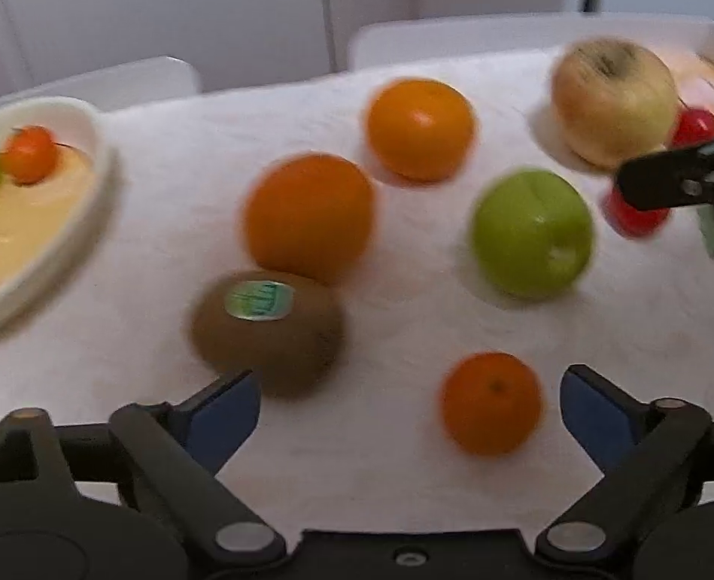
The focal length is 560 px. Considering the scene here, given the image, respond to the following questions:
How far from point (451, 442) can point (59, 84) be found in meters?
0.339

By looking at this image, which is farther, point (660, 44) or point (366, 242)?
point (660, 44)

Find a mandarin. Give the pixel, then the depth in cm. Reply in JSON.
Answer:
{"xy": [492, 402], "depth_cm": 18.0}

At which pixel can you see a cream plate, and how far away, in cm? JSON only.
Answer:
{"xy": [95, 194], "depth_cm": 26.8}

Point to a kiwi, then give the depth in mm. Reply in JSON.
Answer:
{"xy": [267, 331], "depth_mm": 198}

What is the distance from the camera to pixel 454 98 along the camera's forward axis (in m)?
0.272

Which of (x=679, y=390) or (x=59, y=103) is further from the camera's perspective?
(x=59, y=103)

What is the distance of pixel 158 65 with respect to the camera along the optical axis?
1.099ft

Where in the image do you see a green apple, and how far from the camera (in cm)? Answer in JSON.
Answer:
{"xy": [530, 233], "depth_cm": 20.9}

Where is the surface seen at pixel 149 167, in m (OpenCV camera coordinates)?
(-0.127, -0.072, 0.319)

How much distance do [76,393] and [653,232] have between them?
283mm

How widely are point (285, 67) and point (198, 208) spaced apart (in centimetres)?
108.9

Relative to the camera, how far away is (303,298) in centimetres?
20.6

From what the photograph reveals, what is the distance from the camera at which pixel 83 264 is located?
10.86 inches

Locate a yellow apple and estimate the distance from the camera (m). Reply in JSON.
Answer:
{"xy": [615, 111], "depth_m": 0.246}

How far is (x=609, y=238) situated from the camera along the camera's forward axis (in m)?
0.255

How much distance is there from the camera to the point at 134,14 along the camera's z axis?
3.610 feet

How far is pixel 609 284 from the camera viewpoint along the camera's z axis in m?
0.238

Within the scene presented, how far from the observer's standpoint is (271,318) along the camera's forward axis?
0.199m

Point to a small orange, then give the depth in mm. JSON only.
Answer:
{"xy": [30, 154], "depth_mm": 303}

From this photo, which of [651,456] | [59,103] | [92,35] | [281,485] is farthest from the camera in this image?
[92,35]

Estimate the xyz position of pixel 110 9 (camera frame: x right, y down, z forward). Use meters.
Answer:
(-0.578, -0.619, 1.076)

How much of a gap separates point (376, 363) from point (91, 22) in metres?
1.249
